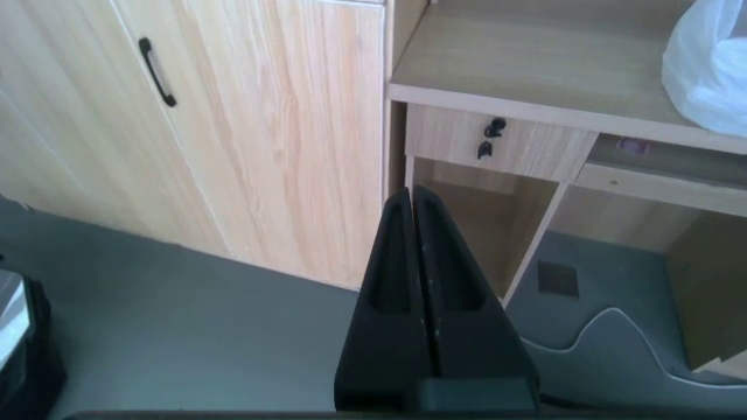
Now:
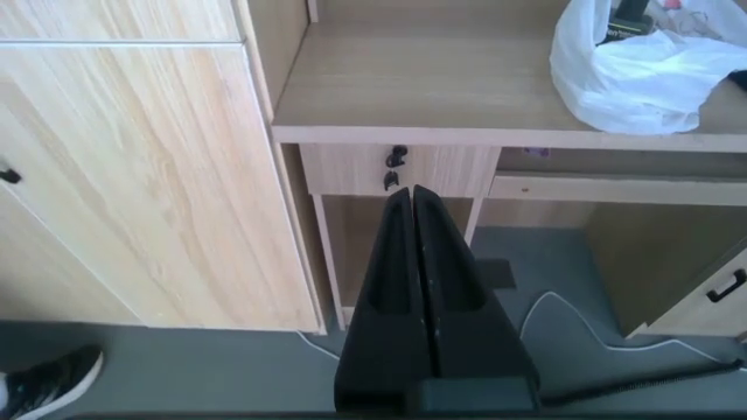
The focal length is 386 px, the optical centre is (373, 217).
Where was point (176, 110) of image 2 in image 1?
[313, 57]
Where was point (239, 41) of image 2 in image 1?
[381, 2]
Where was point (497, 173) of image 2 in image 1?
[588, 160]
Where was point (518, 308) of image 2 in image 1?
[576, 318]
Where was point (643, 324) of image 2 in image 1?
[716, 359]
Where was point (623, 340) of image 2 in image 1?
[690, 372]
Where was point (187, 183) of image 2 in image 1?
[303, 126]
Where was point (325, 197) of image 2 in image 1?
[417, 160]
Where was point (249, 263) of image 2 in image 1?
[335, 212]
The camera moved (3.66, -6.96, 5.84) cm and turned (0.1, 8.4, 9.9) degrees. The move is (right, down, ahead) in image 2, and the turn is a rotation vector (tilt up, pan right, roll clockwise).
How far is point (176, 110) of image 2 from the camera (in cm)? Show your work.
In image 1: (313, 57)
Lens distortion: small
With the camera's turn undone = (313, 57) rotated by (-0.1, -8.4, -9.9) degrees = (225, 70)
Shift in x = 225 - 176 = 49 px
Pixels from centre = 225 - 373 = -148 px
Depth = (focal length × move right - pixels from centre × move ahead) / shift = (386 × 3.66 - (-148) × 5.84) / 49 = (1412.76 - (-864.32)) / 49 = 2277.08 / 49 = 46.5 cm
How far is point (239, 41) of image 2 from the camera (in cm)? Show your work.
In image 1: (381, 2)
Lens distortion: small
With the camera's turn undone = (381, 2) rotated by (-0.1, -8.4, -9.9) degrees = (287, 6)
Shift in x = 287 - 239 = 48 px
Pixels from centre = 287 - 373 = -86 px
Depth = (focal length × move right - pixels from centre × move ahead) / shift = (386 × 3.66 - (-86) × 5.84) / 48 = (1412.76 - (-502.24)) / 48 = 1915 / 48 = 39.9 cm
